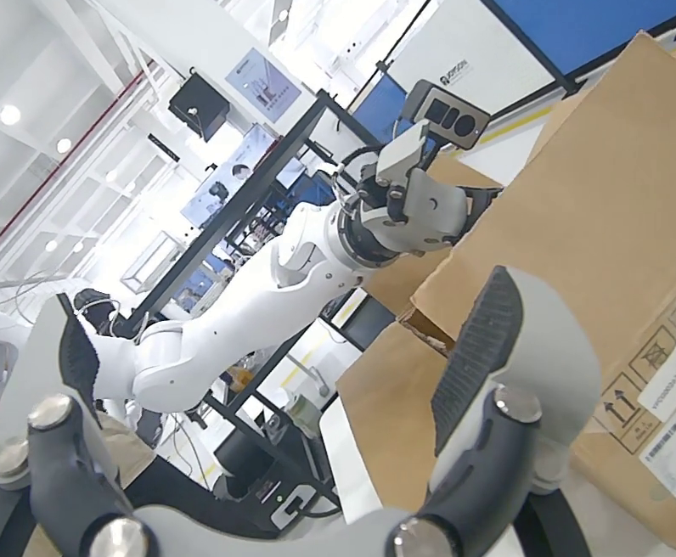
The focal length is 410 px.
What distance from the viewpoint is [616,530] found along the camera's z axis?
35.6cm

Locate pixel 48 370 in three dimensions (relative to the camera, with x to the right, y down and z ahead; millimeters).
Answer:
(-65, 21, 86)

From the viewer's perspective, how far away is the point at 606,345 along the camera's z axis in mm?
286

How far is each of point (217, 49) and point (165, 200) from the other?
2.497 metres

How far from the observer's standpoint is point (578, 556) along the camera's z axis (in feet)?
0.249

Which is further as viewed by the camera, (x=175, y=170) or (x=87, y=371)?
(x=175, y=170)

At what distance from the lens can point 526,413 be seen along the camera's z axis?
7.7 cm

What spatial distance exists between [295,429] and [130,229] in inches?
202.08

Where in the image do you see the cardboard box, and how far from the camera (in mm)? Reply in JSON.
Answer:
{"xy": [651, 213], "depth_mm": 279}

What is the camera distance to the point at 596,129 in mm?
276

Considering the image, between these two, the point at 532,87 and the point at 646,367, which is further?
the point at 532,87

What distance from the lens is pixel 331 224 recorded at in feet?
1.294

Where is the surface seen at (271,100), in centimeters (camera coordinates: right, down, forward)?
(-68.8, -176.8, 397.7)

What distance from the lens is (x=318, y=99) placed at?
3.230 feet

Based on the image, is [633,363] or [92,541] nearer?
[92,541]

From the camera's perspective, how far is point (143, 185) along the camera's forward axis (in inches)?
215.80

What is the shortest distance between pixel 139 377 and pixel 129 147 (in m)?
5.854

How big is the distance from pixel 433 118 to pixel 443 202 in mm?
90
